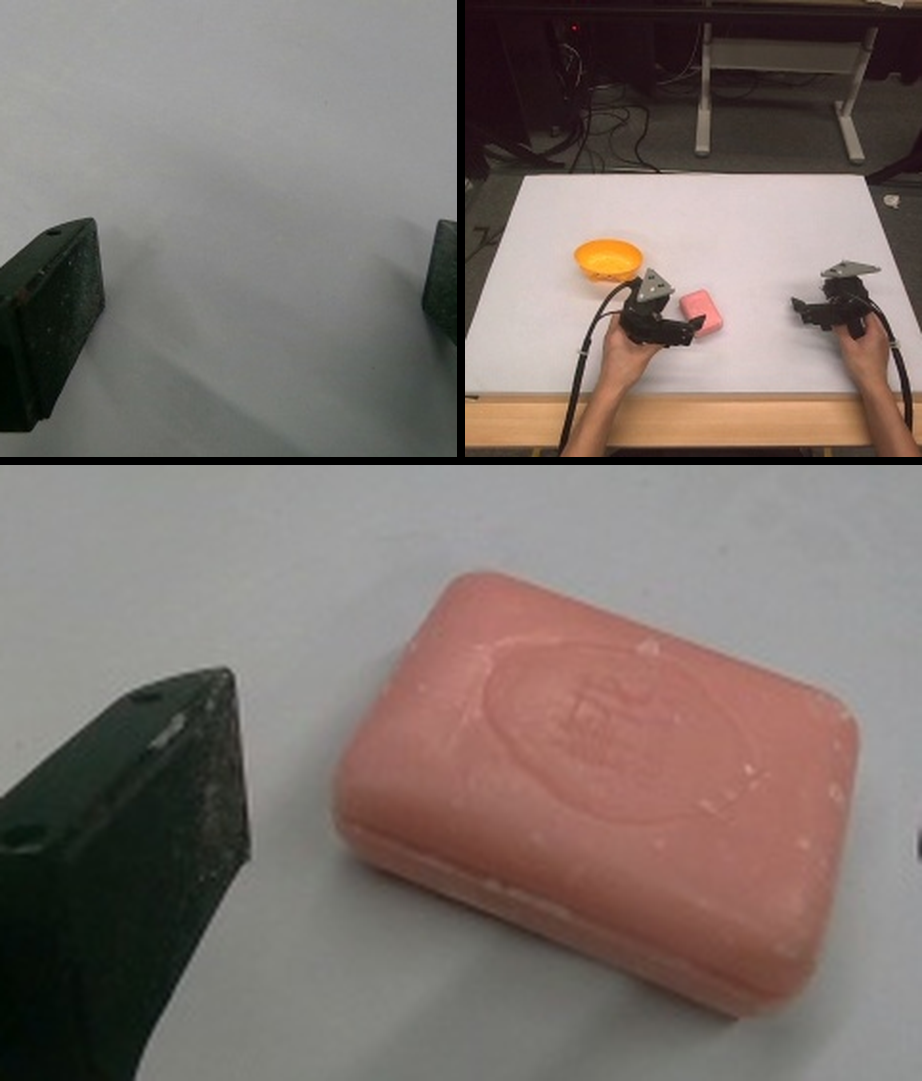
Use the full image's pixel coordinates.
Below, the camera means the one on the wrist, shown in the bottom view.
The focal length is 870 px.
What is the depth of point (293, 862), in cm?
14.7
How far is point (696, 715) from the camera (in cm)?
14.0
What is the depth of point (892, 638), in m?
0.193
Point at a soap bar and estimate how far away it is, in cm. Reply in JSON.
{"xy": [600, 782], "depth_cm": 13.1}
